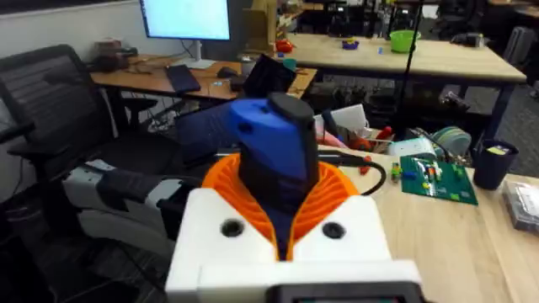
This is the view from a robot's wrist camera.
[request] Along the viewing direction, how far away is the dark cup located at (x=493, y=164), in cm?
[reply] 70.4
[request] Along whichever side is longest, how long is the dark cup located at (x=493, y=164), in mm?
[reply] 121
